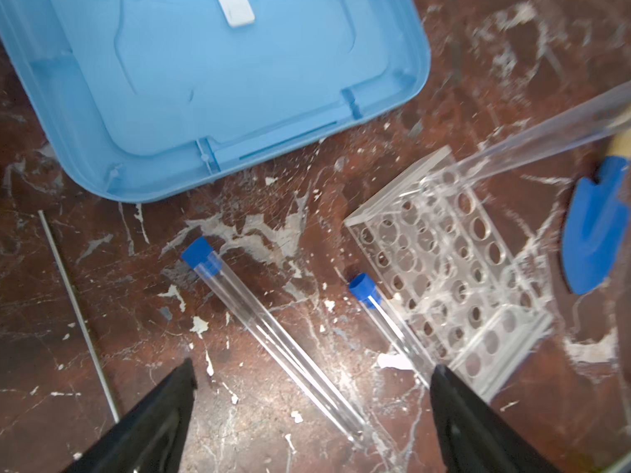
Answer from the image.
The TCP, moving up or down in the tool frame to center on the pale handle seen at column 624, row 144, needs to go 34 millimeters up.
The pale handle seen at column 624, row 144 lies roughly 349 millimeters from the fingertips.
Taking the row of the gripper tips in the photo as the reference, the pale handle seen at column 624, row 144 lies above it.
